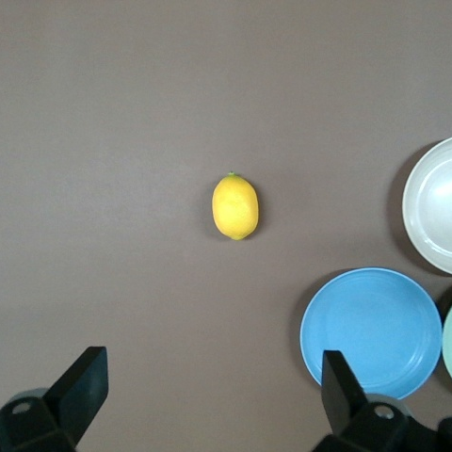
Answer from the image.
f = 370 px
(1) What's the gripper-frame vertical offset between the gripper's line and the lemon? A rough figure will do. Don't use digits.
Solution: up sixty-six millimetres
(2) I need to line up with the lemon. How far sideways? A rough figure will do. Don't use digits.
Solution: right six millimetres
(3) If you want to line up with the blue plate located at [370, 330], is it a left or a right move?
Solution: right
